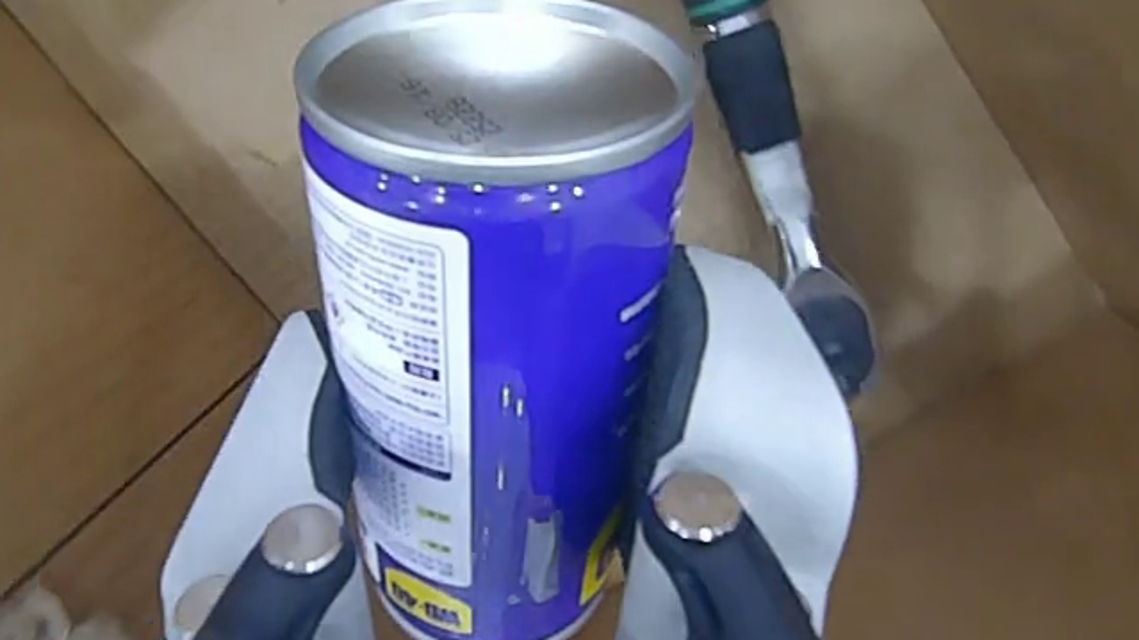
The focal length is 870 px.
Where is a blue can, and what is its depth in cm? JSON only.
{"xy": [492, 147], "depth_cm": 8.5}
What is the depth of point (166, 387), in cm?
23.5
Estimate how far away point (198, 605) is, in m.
0.085
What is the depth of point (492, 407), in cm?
9.8
